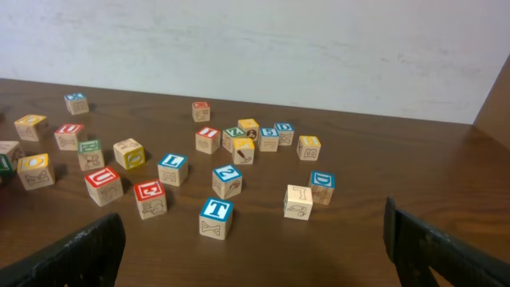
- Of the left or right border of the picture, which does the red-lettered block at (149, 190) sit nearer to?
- left
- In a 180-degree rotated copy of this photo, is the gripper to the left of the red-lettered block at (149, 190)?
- yes
